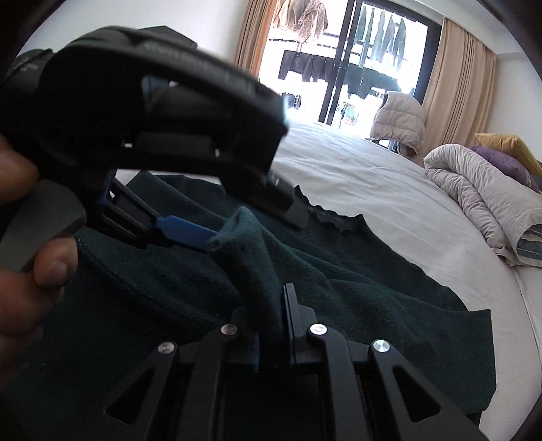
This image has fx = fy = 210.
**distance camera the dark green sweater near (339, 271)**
Looks like 192 mm.

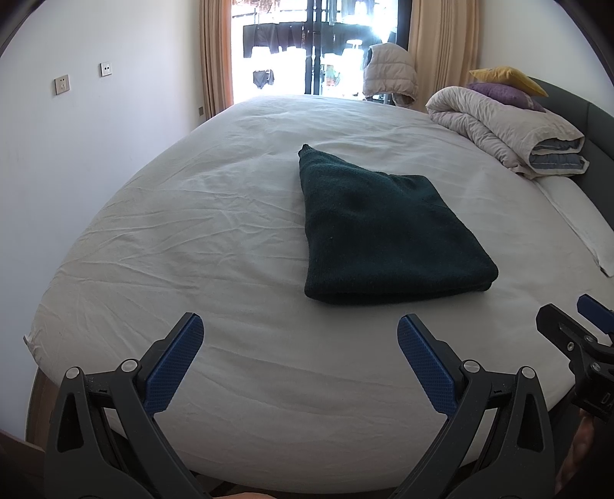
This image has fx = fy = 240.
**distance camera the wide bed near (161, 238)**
Looks like 300 mm.

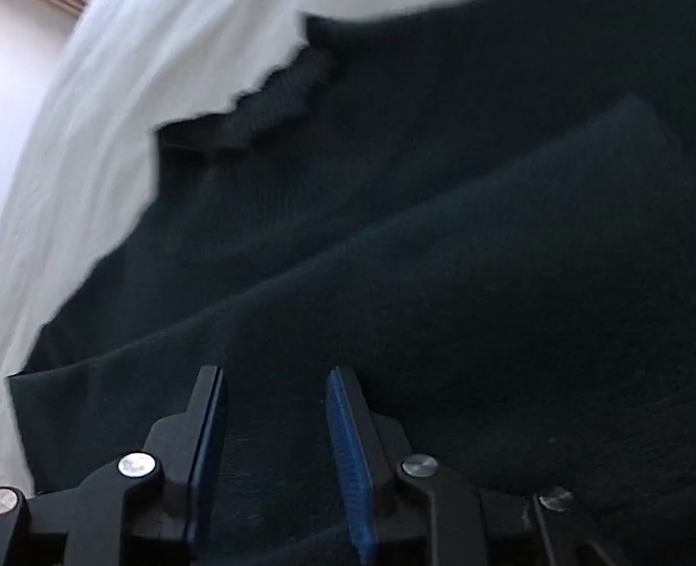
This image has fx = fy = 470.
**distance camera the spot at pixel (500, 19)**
Looks like 125 mm.

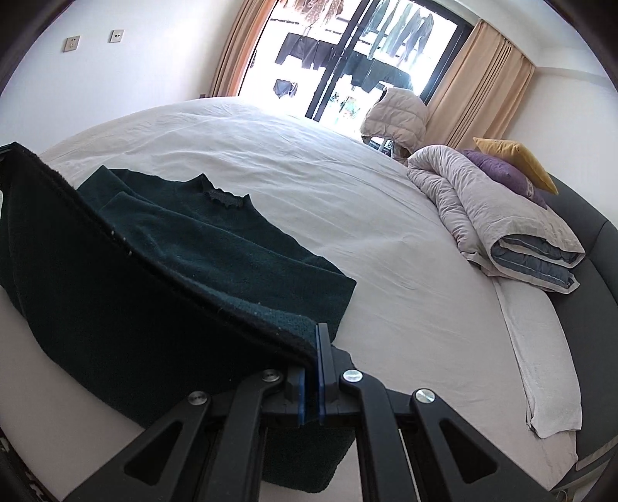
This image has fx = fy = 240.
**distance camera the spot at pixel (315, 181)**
Looks like 604 mm.

